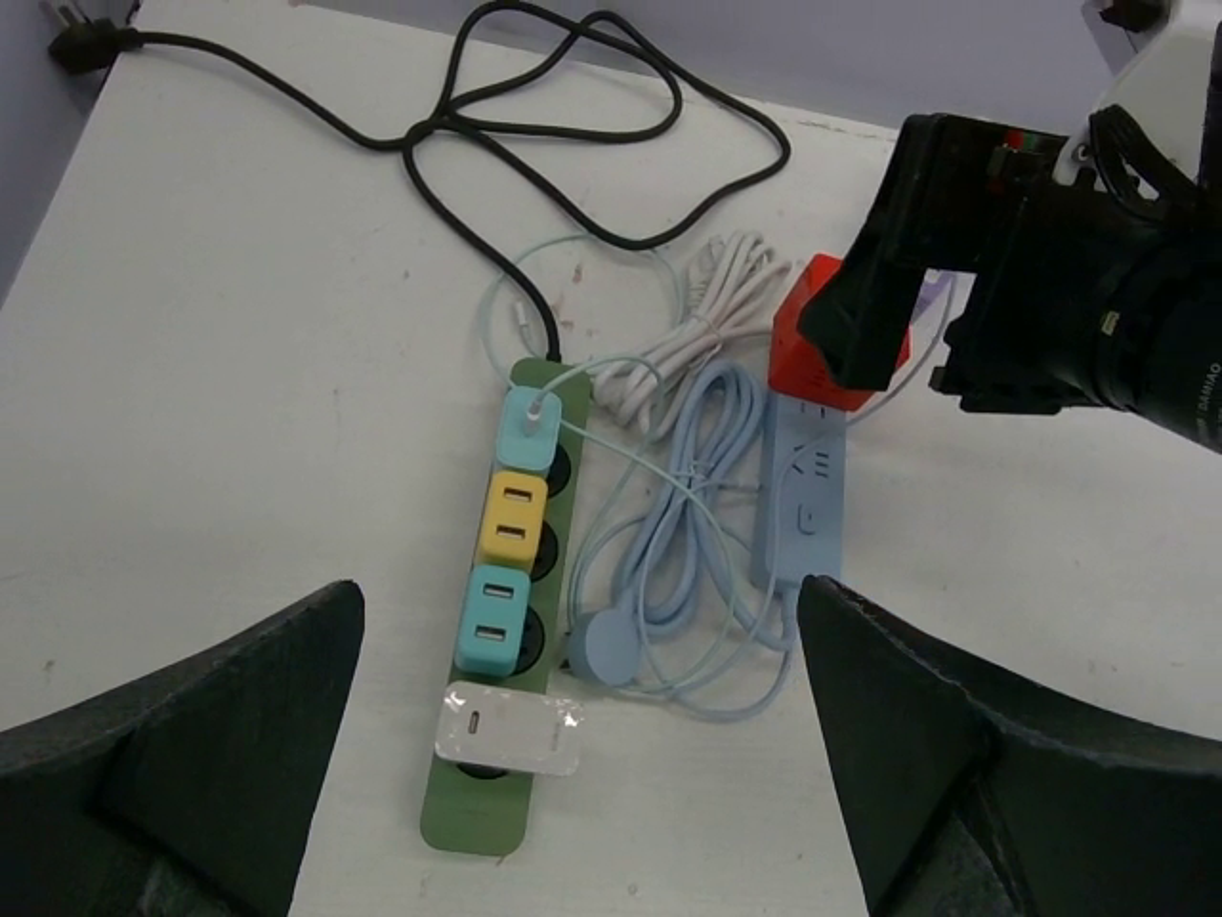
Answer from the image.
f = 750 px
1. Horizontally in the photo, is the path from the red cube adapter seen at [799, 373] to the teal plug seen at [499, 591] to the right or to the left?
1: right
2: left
2: left
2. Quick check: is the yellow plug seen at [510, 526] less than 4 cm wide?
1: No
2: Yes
2: Yes
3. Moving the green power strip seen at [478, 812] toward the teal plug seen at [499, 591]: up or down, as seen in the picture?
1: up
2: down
1: up
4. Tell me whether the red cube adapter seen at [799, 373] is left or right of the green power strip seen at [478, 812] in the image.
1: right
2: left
1: right
